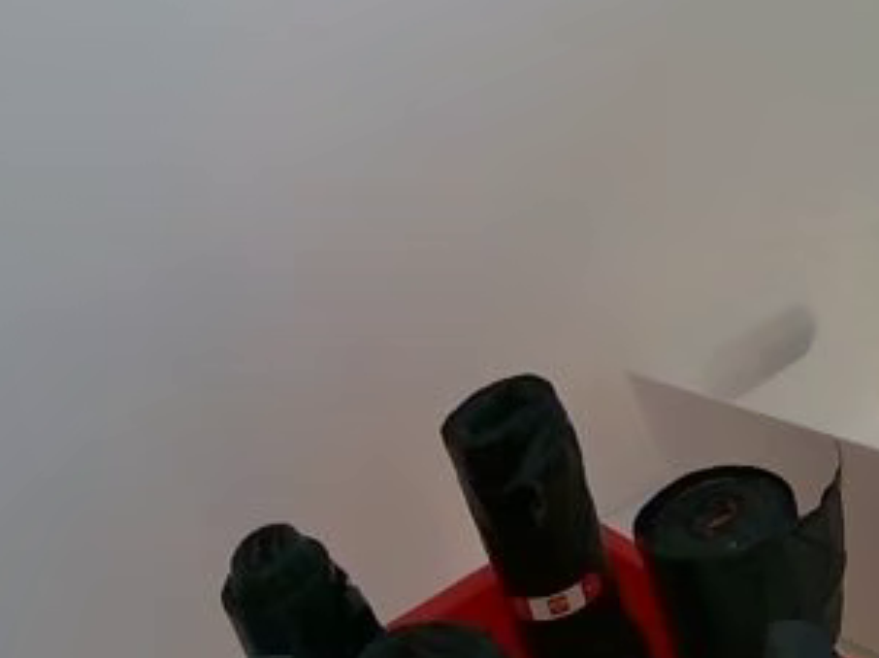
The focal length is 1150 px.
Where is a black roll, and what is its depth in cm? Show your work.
Location: (510, 441)
Opposite edges: (506, 595), (606, 556)
Size in pixels = sqrt((606 - 506)**2 + (595 - 556)**2) = 107 px
Actual size ~ 3.9 cm
Distance from the camera = focal length * actual size / size in pixels = 1150 * 3.9 / 107 = 41.9 cm
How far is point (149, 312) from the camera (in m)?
0.493
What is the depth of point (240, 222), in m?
0.505
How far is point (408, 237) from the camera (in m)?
0.546
